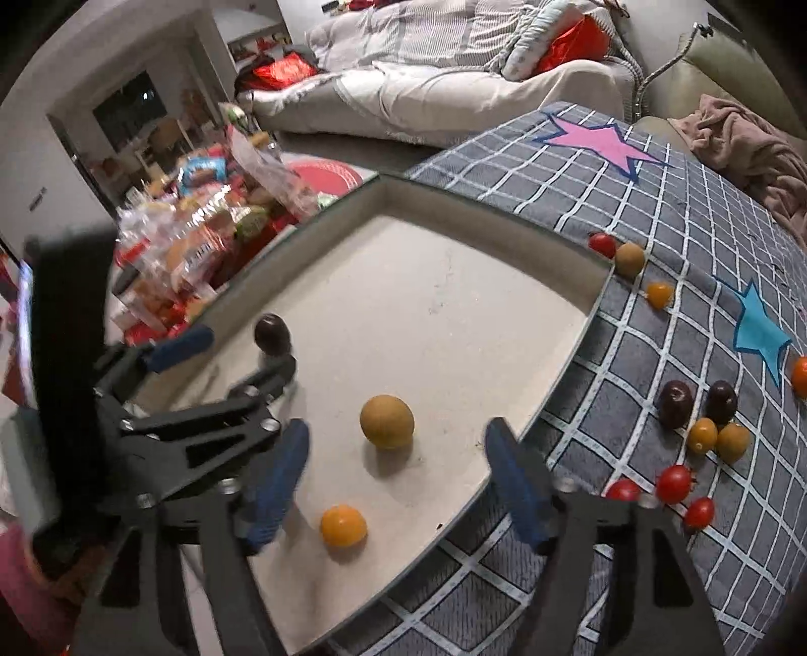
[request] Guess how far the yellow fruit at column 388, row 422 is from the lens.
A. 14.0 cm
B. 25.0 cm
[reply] A
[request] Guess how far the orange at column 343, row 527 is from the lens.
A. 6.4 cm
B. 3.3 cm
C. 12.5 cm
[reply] C
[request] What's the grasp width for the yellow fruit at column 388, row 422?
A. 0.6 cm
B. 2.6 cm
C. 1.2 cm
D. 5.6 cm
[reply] B
